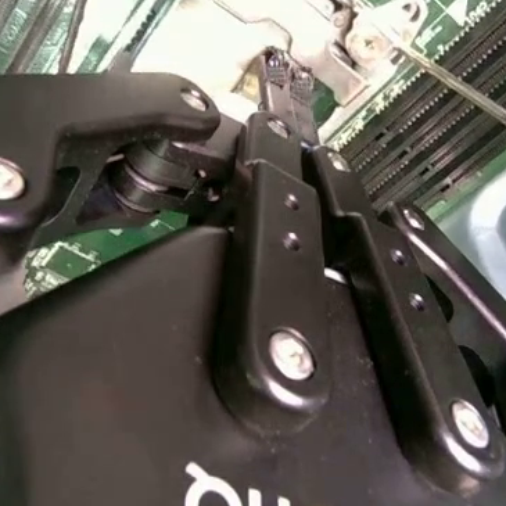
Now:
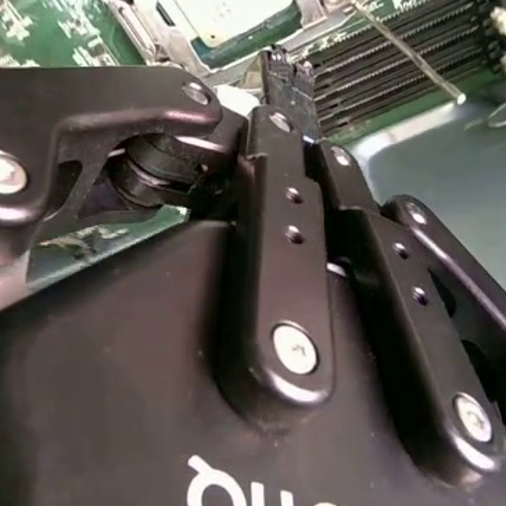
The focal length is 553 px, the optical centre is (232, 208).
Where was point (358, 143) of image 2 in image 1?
[475, 199]
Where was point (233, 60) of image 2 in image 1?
hidden
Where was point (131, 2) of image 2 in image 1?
hidden
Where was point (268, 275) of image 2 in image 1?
moved
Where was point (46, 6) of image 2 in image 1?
hidden
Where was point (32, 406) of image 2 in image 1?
on the gripper
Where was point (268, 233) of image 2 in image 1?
moved
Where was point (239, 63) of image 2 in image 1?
hidden
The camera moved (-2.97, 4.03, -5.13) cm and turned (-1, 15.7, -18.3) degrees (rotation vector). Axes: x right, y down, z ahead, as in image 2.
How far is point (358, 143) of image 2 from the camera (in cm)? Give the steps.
Same point in image 1: (475, 199)
Lens distortion: small
Without the rotation = (475, 199) rotated by (1, -15.7, 18.3) degrees = (305, 239)
Parallax in y = 239 − 143 = 96 px
Pixels from centre = 239 − 208 = 31 px
Depth = (focal length × move down − pixels from centre × move ahead) / parallax = (553 × 4.03 − 31 × (-5.13)) / 96 = (2228.59 − (-159.03)) / 96 = 2387.62 / 96 = 24.9 cm
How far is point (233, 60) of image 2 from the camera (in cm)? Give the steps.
Same point in image 1: hidden, so can't triangulate
Depth ≈ 22.0 cm
